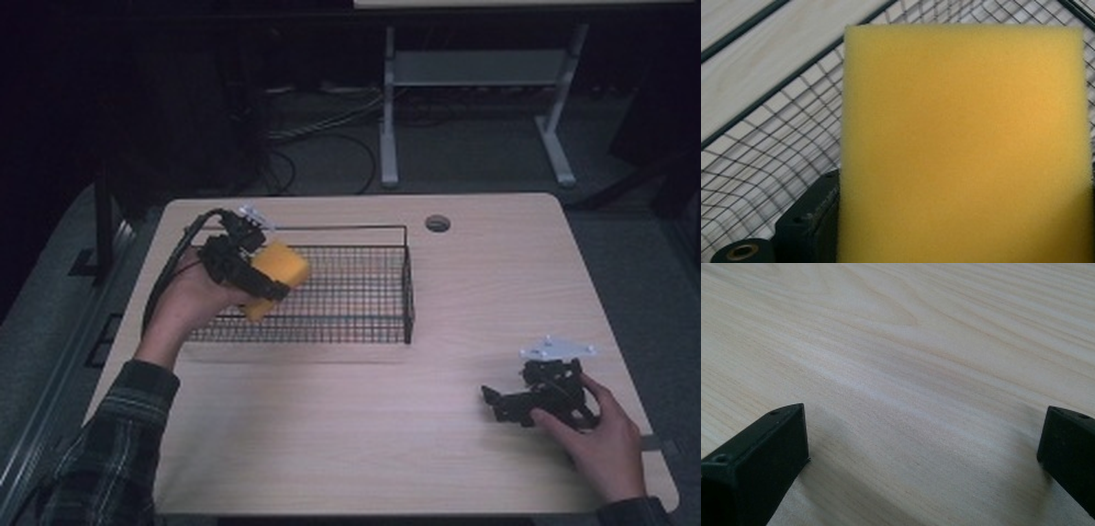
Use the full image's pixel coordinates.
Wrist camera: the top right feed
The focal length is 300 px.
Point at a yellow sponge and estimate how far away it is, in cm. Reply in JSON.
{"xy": [966, 179], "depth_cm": 7.6}
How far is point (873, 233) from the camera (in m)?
0.08
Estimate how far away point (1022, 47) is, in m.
0.08
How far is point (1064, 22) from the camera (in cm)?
25.6
